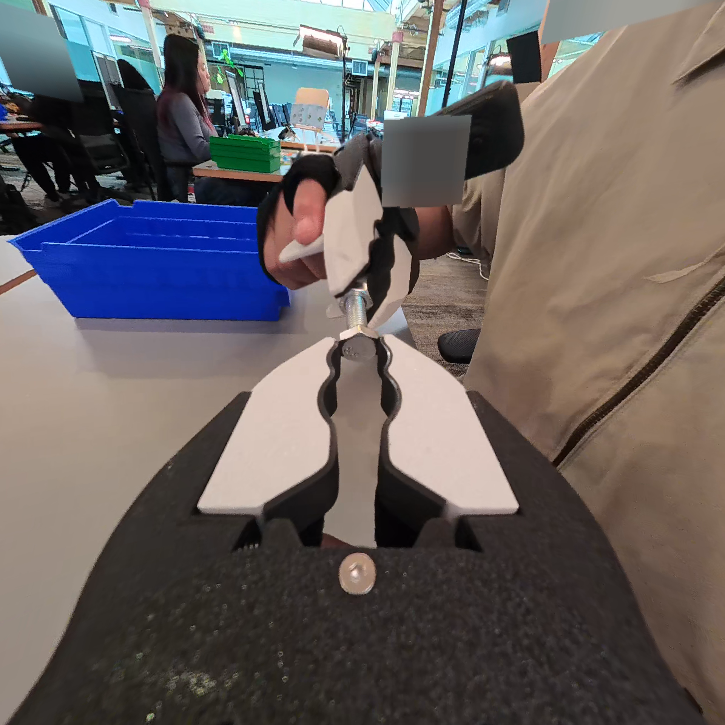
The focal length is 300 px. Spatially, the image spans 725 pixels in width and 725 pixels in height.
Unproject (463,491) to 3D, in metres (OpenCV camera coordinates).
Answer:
(0.022, 0.028, 0.066)

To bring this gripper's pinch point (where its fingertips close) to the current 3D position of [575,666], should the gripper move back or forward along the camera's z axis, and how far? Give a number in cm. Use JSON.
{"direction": "back", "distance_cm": 10.3}

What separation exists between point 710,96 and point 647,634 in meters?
0.304

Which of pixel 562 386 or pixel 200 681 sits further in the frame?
pixel 562 386

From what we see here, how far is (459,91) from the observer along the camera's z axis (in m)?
4.919

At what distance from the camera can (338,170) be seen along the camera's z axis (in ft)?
0.556

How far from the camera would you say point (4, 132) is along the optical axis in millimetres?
2166

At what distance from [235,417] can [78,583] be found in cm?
21.2

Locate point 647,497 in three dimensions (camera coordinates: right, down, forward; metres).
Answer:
(0.191, 0.091, 0.204)

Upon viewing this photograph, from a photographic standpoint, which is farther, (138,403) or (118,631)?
(138,403)

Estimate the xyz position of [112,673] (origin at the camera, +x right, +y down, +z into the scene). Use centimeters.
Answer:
(-3.2, 4.0, 3.9)

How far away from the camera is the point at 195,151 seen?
1685 millimetres

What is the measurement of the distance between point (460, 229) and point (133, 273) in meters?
0.421

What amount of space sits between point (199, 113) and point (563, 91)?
2.190 m

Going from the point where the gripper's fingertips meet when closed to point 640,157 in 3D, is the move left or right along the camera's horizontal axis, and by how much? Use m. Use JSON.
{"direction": "right", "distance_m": 0.201}

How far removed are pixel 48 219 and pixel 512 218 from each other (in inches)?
151.33

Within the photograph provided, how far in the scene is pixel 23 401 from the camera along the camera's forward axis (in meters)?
0.291

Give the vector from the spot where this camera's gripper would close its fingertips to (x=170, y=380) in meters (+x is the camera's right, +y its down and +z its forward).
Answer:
(-0.207, 0.028, 0.187)

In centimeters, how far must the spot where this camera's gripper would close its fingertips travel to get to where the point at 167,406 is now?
25.6

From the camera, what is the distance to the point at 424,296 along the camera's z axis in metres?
2.180

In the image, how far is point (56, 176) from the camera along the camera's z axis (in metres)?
2.840

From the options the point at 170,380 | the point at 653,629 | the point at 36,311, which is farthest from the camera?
the point at 36,311

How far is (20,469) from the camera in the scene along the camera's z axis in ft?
0.789

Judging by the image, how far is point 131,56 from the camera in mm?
4949

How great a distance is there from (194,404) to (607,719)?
33.5cm

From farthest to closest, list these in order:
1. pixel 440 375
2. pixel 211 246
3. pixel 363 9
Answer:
pixel 363 9
pixel 211 246
pixel 440 375

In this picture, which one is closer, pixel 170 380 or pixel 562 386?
pixel 562 386
